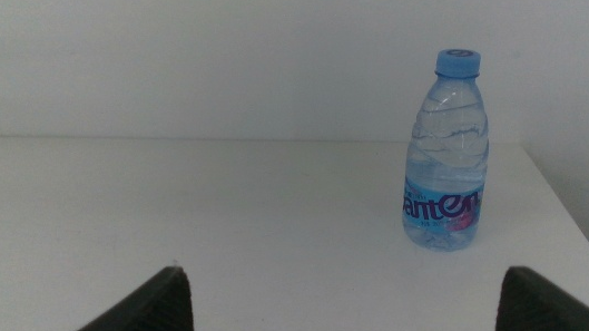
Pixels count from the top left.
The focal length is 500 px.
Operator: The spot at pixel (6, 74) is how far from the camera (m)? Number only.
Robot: 0.653
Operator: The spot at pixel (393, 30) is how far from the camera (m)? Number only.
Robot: 0.577
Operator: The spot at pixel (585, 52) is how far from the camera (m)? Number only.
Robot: 0.564
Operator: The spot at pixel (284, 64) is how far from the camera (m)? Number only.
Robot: 0.609
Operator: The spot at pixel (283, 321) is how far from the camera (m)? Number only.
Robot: 0.370
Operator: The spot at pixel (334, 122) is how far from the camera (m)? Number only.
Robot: 0.639
